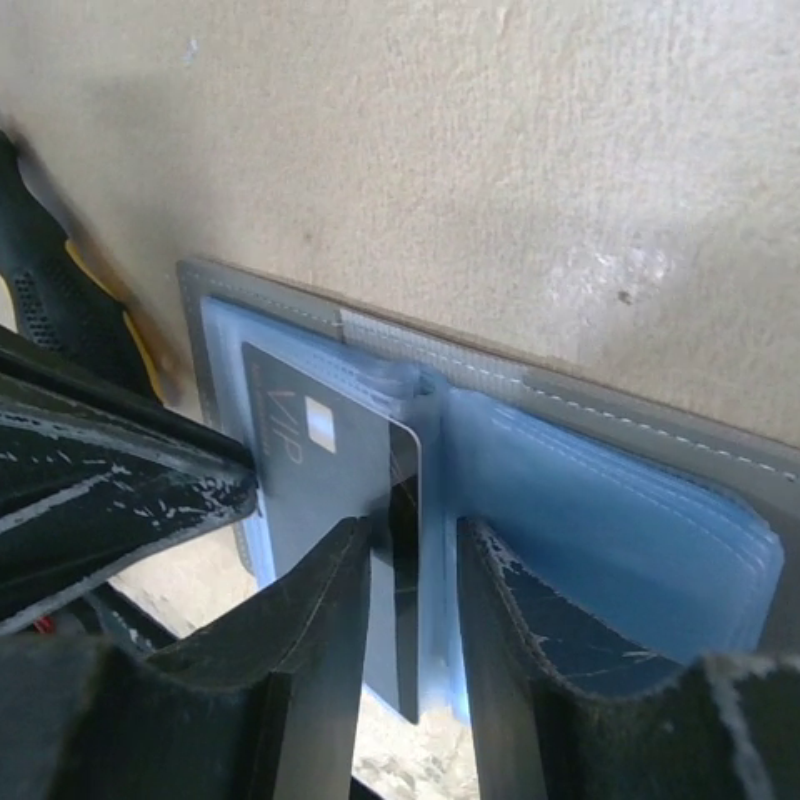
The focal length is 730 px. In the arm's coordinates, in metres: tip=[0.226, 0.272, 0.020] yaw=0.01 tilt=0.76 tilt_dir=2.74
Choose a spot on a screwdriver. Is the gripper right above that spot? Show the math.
Screwdriver: pixel (70, 315)
Going straight down, the gripper lands at: (411, 538)
Offset right in the image ≈ -0.113 m
Offset up in the image ≈ 0.021 m
Image right, in the arm's axes = (cos(yaw), sin(yaw)) = (cos(0.01), sin(0.01)) = (1.000, 0.010)
Image up, in the arm's axes = (-sin(yaw), cos(yaw)) = (-0.010, 1.000)
Move = offset right × image right + offset up × image up = -0.113 × (1.000, 0.010) + 0.021 × (-0.010, 1.000) = (-0.113, 0.020) m
New position = tip + move = (0.226, 0.272) + (-0.113, 0.020) = (0.113, 0.292) m
Length of the move = √((-0.113)² + 0.020²) = 0.115 m
Lined up (within 0.02 m)? 0.115 ≥ 0.02, so no
